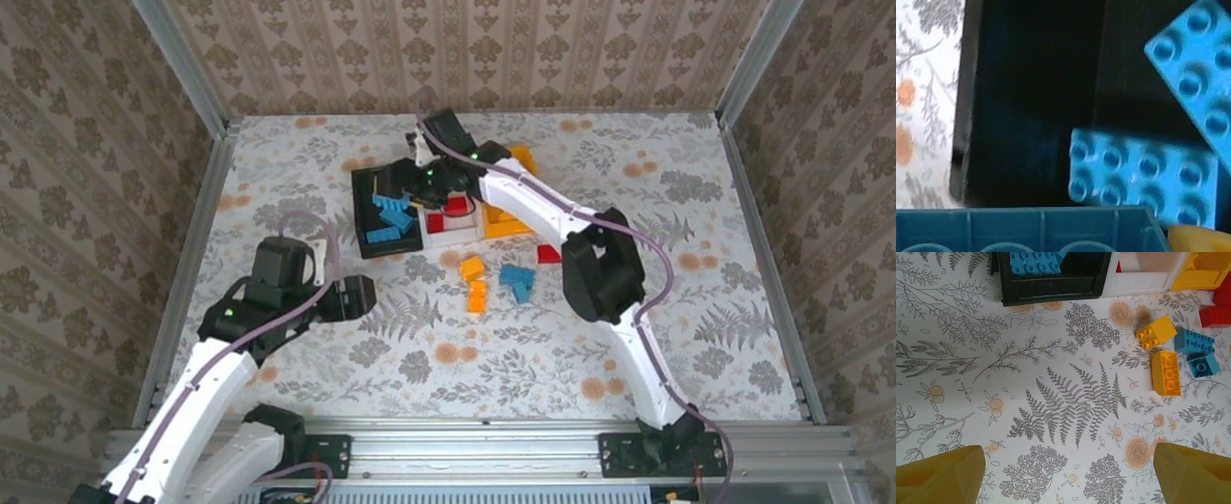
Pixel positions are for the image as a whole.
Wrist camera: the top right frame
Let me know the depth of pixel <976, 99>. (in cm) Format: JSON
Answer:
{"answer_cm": 16.9}
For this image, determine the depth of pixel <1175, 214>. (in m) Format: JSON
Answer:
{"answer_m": 0.188}
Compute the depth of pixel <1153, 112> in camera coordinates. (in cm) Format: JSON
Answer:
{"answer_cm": 20.9}
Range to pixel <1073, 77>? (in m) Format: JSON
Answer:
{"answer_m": 0.209}
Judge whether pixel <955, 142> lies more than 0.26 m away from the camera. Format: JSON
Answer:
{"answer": false}
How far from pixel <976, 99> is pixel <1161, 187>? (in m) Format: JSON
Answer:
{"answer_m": 0.078}
